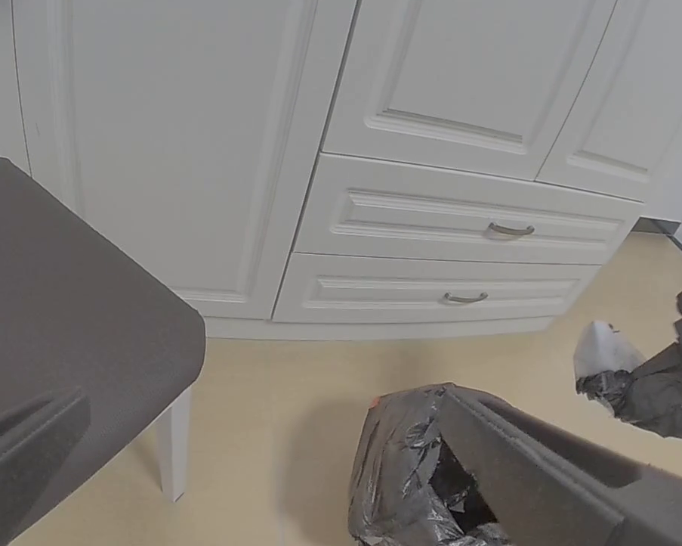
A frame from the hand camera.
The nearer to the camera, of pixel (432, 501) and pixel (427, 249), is pixel (432, 501).
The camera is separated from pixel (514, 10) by four hundred thirty millimetres.
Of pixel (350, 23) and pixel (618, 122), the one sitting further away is pixel (618, 122).
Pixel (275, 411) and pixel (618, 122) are eight hundred ten millimetres apart.
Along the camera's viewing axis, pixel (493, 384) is nine hundred fourteen millimetres out.
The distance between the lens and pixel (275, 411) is seven hundred nine millimetres.
